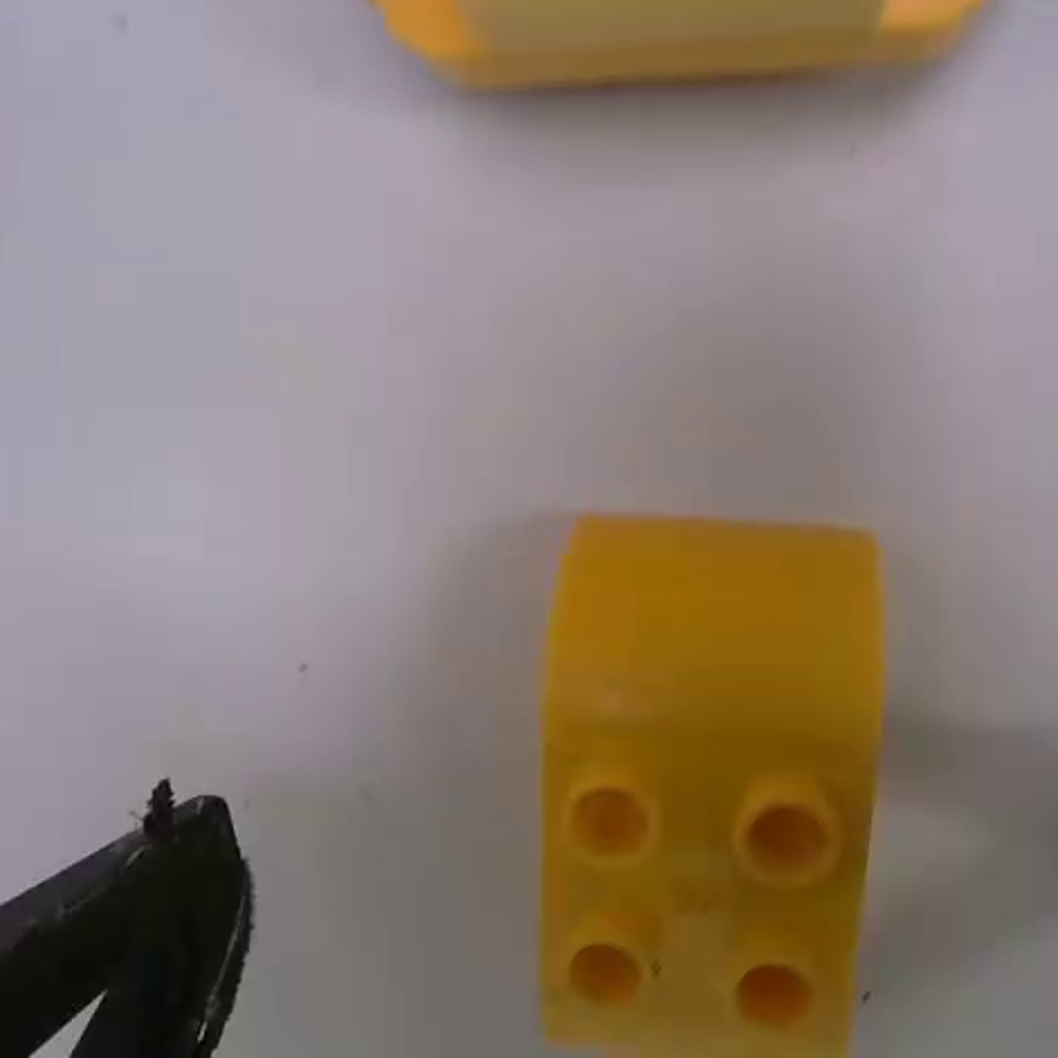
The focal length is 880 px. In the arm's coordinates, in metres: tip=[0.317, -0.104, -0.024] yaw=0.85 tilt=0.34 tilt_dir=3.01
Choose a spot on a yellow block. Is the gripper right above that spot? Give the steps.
Yellow block: pixel (715, 764)
Where the gripper would land: (659, 845)
Offset right in the image ≈ 0.007 m
Offset up in the image ≈ 0.016 m
Image right, in the arm's axes = (cos(yaw), sin(yaw)) = (cos(0.85), sin(0.85)) = (0.660, 0.751)
Image up, in the arm's axes = (-sin(yaw), cos(yaw)) = (-0.751, 0.660)
Move = offset right × image right + offset up × image up = 0.007 × (0.660, 0.751) + 0.016 × (-0.751, 0.660) = (-0.007, 0.016) m
Goal = tip + move = (0.317, -0.104) + (-0.007, 0.016) = (0.310, -0.088) m
Length of the move = √((-0.007)² + 0.016²) = 0.017 m
Lined up (within 0.02 m)? 0.017 < 0.02, so yes
